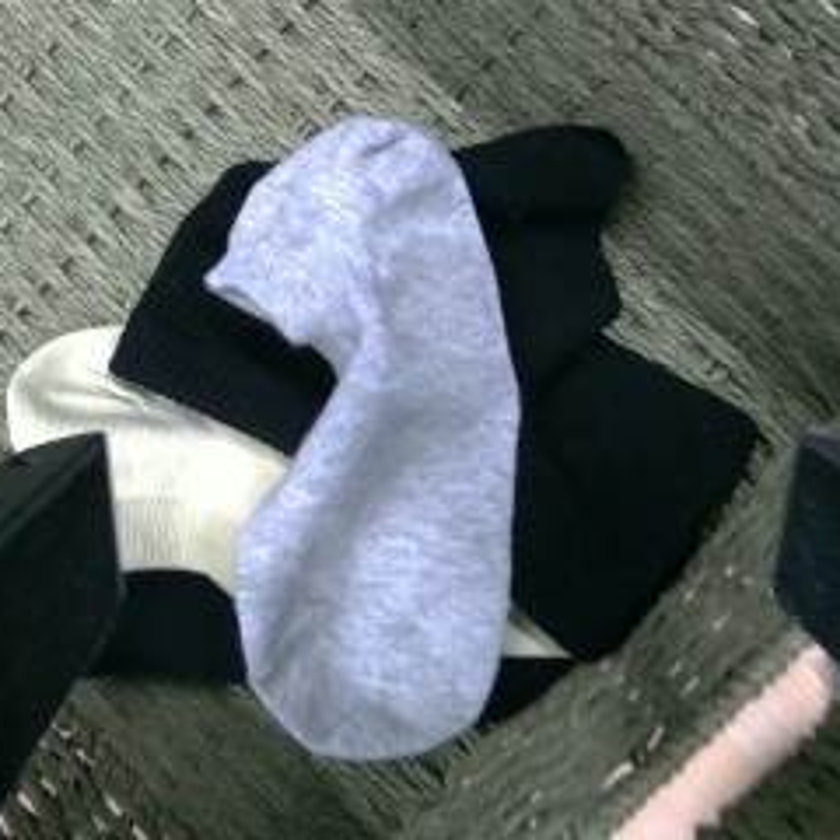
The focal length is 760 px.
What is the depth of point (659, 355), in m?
0.211
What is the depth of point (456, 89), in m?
0.216
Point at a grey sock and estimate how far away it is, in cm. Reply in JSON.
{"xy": [372, 551], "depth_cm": 18.1}
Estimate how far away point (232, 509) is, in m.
0.197
